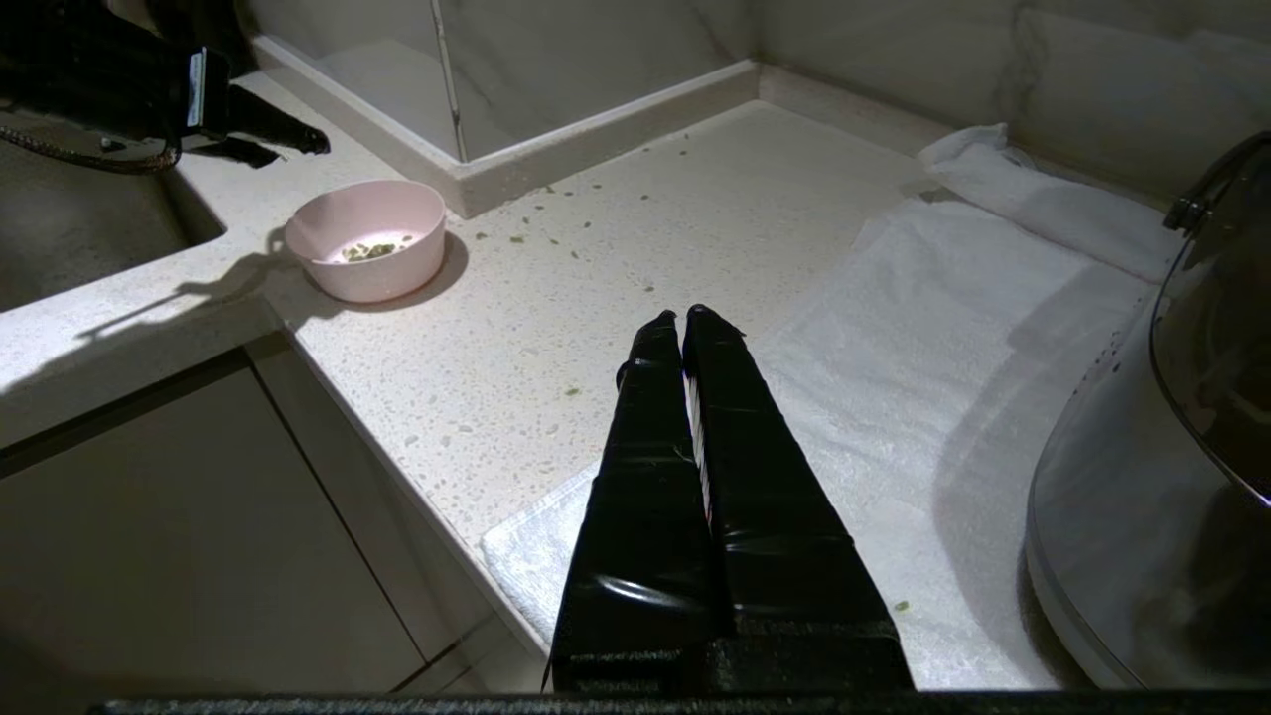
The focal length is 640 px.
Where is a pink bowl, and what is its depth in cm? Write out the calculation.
Position in the image: (359, 212)
Opposite edges: (289, 249), (444, 234)
Apparent size = √((444 − 289)² + (249 − 234)²) = 156 px
True size ≈ 12.0 cm
Depth = focal length × true size / apparent size = 640 × 12.0 / 156 = 49.2 cm
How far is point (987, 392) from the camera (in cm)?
41.6
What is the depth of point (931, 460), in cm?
37.8
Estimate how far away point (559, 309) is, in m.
0.489
